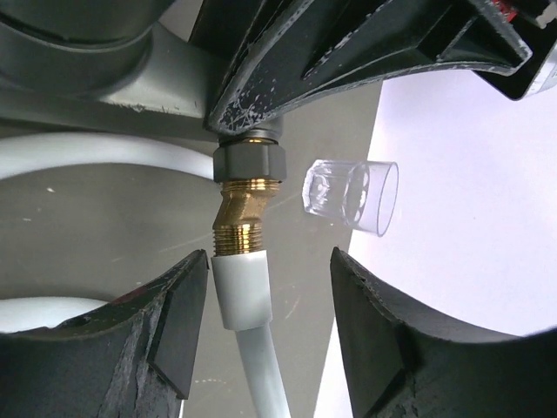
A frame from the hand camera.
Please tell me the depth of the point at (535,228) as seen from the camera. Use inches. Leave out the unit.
20.2
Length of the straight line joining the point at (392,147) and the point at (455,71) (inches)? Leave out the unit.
6.3
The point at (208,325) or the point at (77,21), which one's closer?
point at (77,21)
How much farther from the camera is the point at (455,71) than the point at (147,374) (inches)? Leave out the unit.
19.3
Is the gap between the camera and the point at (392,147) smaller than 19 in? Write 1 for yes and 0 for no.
0
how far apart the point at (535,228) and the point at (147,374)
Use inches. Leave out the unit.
23.8
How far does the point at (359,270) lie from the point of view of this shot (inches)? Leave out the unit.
4.7
